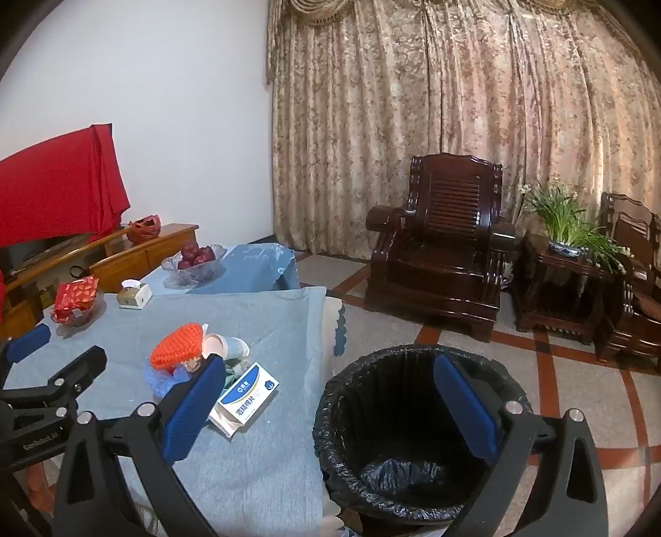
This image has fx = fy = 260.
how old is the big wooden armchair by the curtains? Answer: Can't tell its age from a photo.
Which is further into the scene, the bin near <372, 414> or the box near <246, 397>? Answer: the bin
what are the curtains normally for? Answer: covering windows, blocking light
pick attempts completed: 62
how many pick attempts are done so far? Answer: 62 pick attempts are done.
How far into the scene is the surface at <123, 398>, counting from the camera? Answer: ~338 mm
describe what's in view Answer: A living room with a blue-covered table holding fruit and small items, a black-lined trash bin, dark carved wooden chairs, a potted plant and floral curtains, with black and blue grippers in the foreground.
